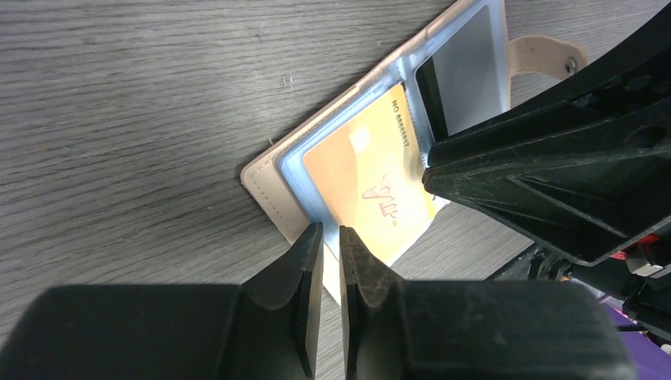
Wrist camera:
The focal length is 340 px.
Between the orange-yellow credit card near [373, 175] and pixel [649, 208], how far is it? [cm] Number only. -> 10.5
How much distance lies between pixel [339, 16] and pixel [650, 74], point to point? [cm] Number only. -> 11.7
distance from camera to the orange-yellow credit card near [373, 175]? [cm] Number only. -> 15.7
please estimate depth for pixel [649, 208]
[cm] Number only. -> 12.5
